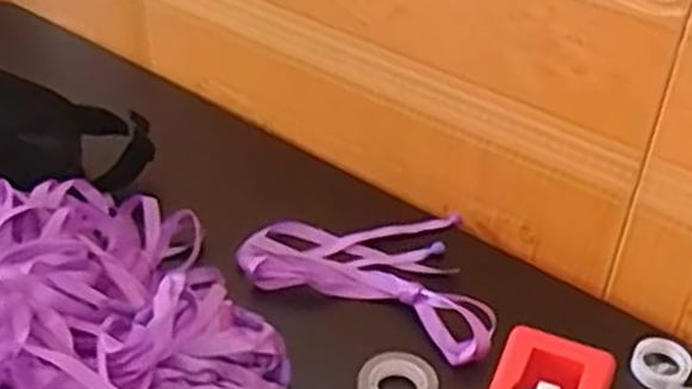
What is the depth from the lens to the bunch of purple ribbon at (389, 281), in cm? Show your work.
Edges: (240, 245), (493, 345)
Actual size across the line of sight ≈ 18.2 cm
Size in pixels = √((493 - 240)² + (345 - 245)²) = 272 px
Focal length ≈ 910 px
Distance from the camera = focal length · actual size / size in pixels = 910 · 18.2 / 272 = 60.9 cm
